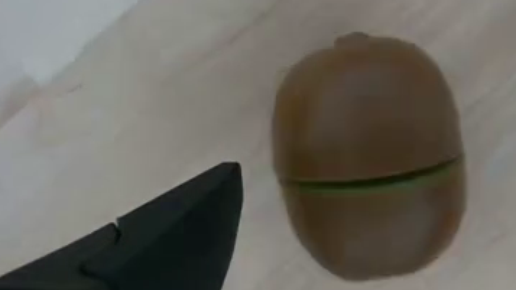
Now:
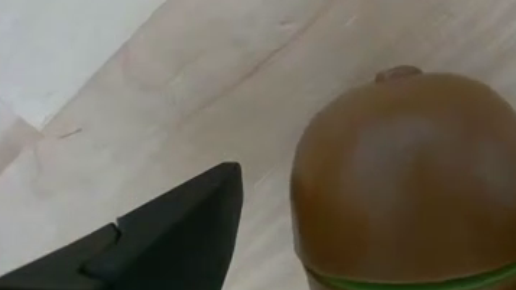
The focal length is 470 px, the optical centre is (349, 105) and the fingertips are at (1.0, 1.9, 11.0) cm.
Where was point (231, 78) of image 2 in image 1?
[214, 45]
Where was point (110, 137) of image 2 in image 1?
[108, 94]
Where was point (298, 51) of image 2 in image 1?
[268, 24]
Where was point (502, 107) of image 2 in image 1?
[431, 62]
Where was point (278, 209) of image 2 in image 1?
[259, 146]
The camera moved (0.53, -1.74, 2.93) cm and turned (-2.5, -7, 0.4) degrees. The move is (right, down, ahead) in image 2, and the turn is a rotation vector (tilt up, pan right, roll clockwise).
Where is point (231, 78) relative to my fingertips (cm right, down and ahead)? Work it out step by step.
Match in image 1: (214, 45)
Lens distortion: small
Without the rotation = (214, 45) rotated by (2.5, 7, -0.4) degrees = (273, 27)
Disparity in y = 27 - 78 = -51 px
Pixels from centre = 27 - 105 = -78 px
Depth = (focal length * move down - pixels from centre * move ahead) / disparity = (470 * (-1.74) - (-78) * 2.93) / (-51) = (-817.8 - (-228.54)) / (-51) = -589.26 / (-51) = 11.6 cm
Right of the camera = (x - centre x) * depth / focal length = (231 - 349) * 11.6 / 470 = -2.9 cm
Down from the camera = (y - centre y) * depth / focal length = (78 - 105) * 11.6 / 470 = -0.7 cm
Offset = (right, down, depth) - fingertips = (-2.9, -0.7, 11.6) - (1.0, 1.9, 11.0) = (-3.9, -2.6, 0.6) cm
Is that point where the fingertips would close? no
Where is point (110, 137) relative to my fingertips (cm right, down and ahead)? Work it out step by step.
Match in image 1: (108, 94)
Lens distortion: small
Without the rotation = (108, 94) rotated by (2.5, 7, -0.4) degrees = (176, 76)
Disparity in x = 176 - 110 = 66 px
Pixels from centre = 176 - 349 = -173 px
Depth = (focal length * move right - pixels from centre * move ahead) / disparity = (470 * 0.53 - (-173) * 2.93) / 66 = (249.1 - (-506.89)) / 66 = 755.99 / 66 = 11.5 cm
Right of the camera = (x - centre x) * depth / focal length = (110 - 349) * 11.5 / 470 = -5.8 cm
Down from the camera = (y - centre y) * depth / focal length = (137 - 105) * 11.5 / 470 = 0.8 cm
Offset = (right, down, depth) - fingertips = (-5.8, 0.8, 11.5) - (1.0, 1.9, 11.0) = (-6.8, -1.1, 0.5) cm
Is that point where the fingertips would close? no
